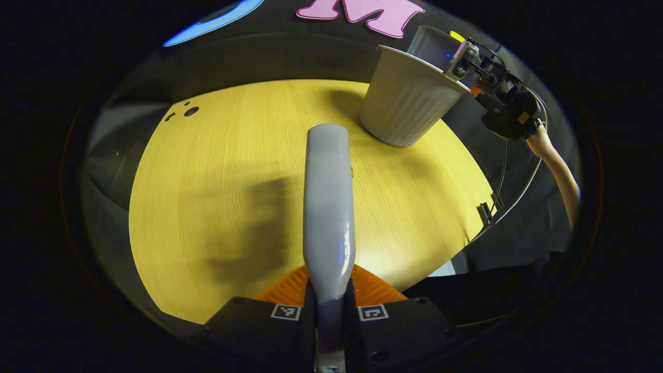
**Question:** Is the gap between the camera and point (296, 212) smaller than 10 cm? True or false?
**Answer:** False

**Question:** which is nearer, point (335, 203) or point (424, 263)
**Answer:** point (335, 203)

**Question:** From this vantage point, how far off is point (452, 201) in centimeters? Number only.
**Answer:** 35.2

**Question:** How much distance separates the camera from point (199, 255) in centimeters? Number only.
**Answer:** 18.9

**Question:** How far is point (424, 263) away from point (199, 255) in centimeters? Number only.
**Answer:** 41.3

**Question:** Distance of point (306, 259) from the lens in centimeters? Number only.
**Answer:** 10.3

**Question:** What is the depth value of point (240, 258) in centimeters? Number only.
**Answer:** 20.9

